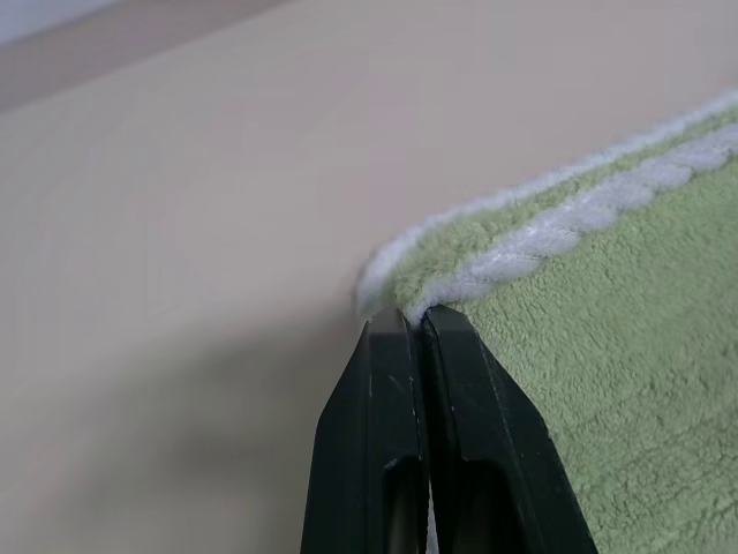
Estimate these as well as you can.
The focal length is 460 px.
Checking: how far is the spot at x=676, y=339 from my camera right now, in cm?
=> Around 9.9 cm
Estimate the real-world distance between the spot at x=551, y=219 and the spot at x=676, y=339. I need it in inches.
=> Around 1.5 in
